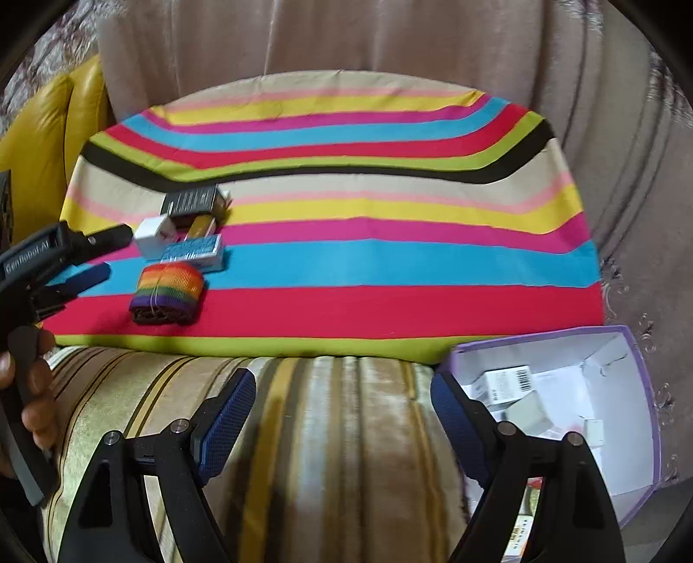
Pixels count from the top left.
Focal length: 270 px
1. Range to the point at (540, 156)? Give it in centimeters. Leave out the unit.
29.7
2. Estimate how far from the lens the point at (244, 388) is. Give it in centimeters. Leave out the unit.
9.8
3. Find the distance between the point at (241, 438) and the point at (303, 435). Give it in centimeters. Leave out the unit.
3.3
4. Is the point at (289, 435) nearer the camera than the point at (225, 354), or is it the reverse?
point at (289, 435)
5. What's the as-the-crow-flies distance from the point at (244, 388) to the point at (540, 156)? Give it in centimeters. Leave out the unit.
49.1
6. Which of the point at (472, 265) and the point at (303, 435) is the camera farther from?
point at (472, 265)
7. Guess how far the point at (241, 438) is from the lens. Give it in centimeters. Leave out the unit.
11.8
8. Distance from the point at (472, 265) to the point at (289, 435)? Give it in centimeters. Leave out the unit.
24.0
